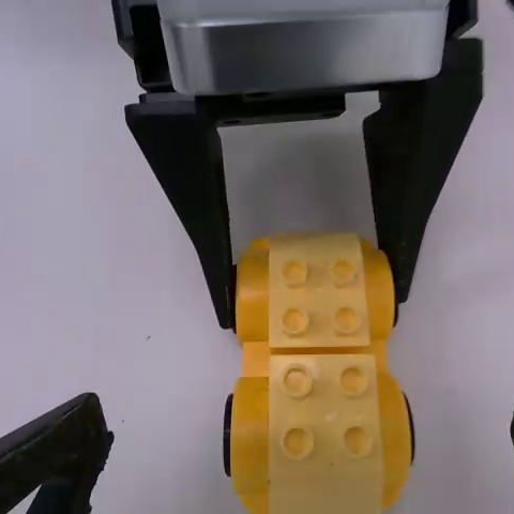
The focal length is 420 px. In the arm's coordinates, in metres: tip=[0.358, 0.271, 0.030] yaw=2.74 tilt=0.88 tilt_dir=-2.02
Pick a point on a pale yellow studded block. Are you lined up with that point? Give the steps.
Pale yellow studded block: at (318, 300)
Going straight down, the gripper lands at: (305, 423)
Error right in the picture ≈ 0.005 m
Error up in the picture ≈ 0.037 m
Picture right, in the arm's axes = (cos(yaw), sin(yaw)) = (cos(2.74), sin(2.74)) = (-0.920, 0.391)
Picture up, in the arm's axes = (-sin(yaw), cos(yaw)) = (-0.391, -0.920)
Move = error right × picture right + error up × picture up = 0.005 × (-0.920, 0.391) + 0.037 × (-0.391, -0.920) = (-0.019, -0.032) m
Target = tip + move = (0.358, 0.271) + (-0.019, -0.032) = (0.339, 0.239) m
Distance to move = √((-0.019)² + (-0.032)²) = 0.037 m
Lined up (within 0.02 m)? 0.037 ≥ 0.02, so no
